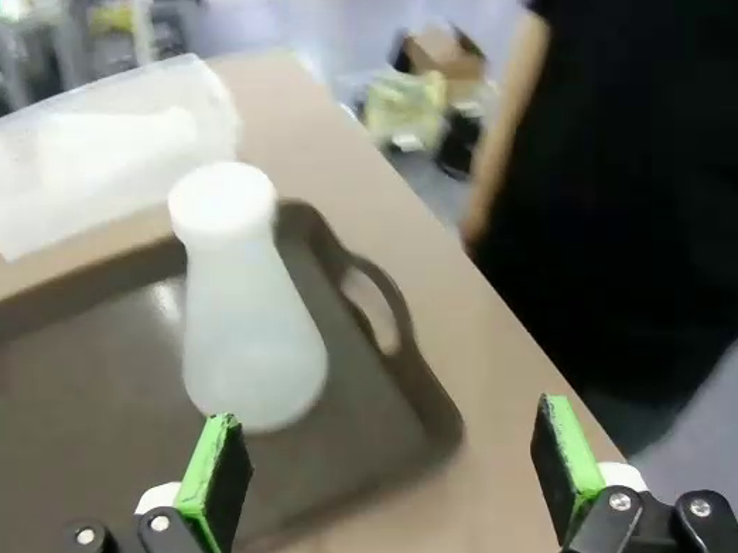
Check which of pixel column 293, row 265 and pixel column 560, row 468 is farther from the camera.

pixel column 293, row 265

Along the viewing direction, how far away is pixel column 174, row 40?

approx. 239.9 cm

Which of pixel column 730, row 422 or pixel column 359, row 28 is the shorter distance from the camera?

pixel column 730, row 422

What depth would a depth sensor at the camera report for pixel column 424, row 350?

approx. 39.0 cm

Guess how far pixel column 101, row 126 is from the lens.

approx. 49.1 cm

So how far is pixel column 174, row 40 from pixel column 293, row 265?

approx. 251.8 cm

